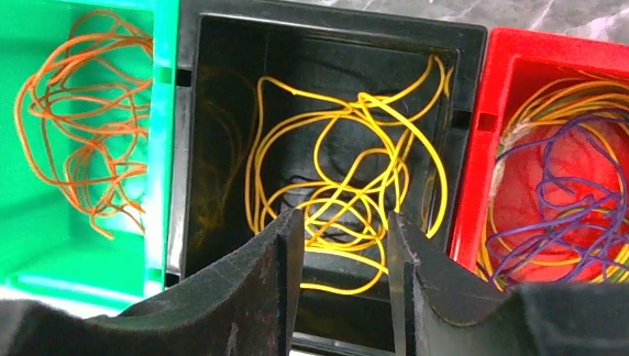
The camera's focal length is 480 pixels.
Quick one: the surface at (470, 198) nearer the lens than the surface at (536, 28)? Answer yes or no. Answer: yes
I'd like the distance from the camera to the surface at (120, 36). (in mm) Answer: 235 mm
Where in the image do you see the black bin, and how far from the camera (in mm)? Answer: (329, 15), 178 mm
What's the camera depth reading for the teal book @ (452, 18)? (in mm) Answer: no teal book in view
